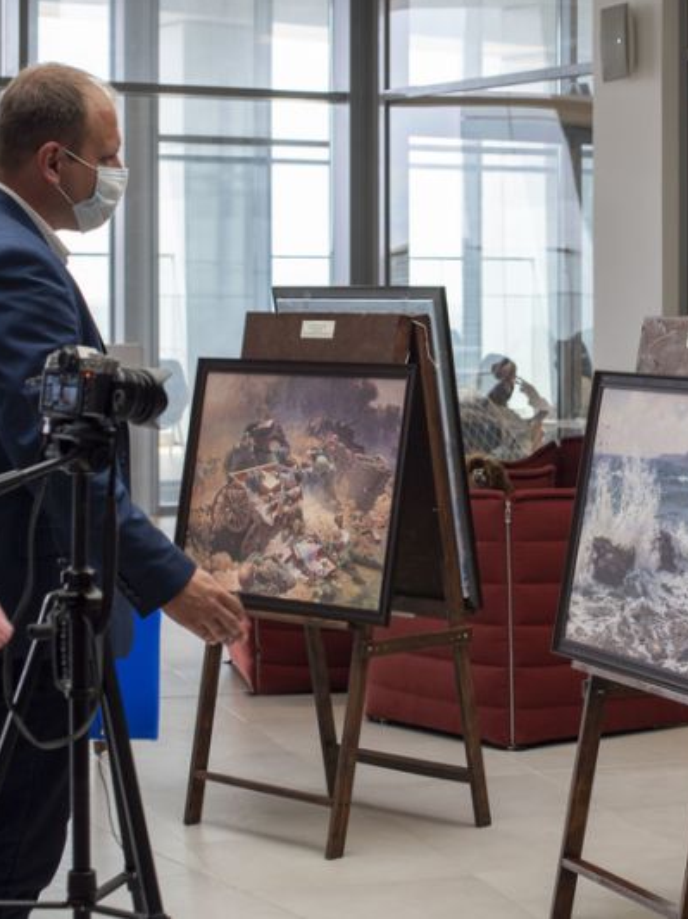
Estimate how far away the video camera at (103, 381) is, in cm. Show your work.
Edges: (38, 383), (168, 395)
True size ~ 18.5 cm
Size in the image = sqrt((168 - 38)**2 + (395 - 383)**2) = 131 px
Focal length ~ 1900 px
Depth = focal length * true size / size in the image = 1900 * 18.5 / 131 = 268.3 cm
